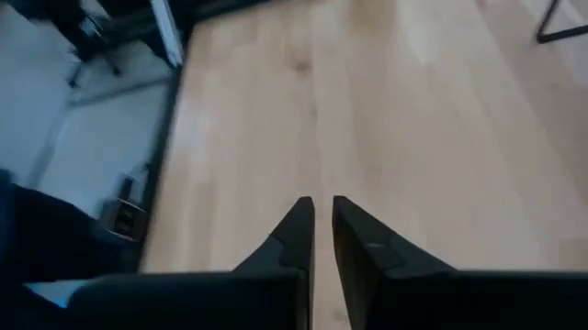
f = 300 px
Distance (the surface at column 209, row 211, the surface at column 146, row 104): 301 millimeters
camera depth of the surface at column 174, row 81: 539 millimeters
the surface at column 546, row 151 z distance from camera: 296 millimeters
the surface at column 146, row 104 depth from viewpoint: 559 millimeters
